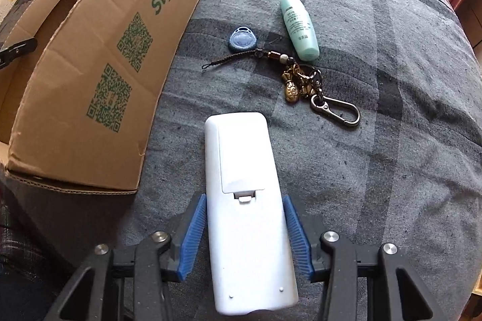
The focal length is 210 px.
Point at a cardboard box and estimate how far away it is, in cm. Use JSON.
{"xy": [92, 72], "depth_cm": 8.1}
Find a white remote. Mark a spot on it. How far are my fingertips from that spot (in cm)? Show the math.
Where the fingertips would meet: pixel (247, 200), depth ≈ 12.9 cm
White remote: pixel (250, 213), depth ≈ 10.9 cm
Ahead = object depth − fingertip depth = 10.9 − 12.9 = -2.0 cm
Right of the fingertips ≈ 0.1 cm
Down from the fingertips ≈ 0.2 cm
Straight-line distance = √(ahead² + right² + down²) = √((-2.0)² + 0.1² + 0.2²) = 2.0 cm
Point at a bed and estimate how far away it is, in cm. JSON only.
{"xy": [401, 146], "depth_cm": 14.4}
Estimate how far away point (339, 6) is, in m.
0.187
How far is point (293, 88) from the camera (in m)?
0.162
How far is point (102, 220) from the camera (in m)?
0.138
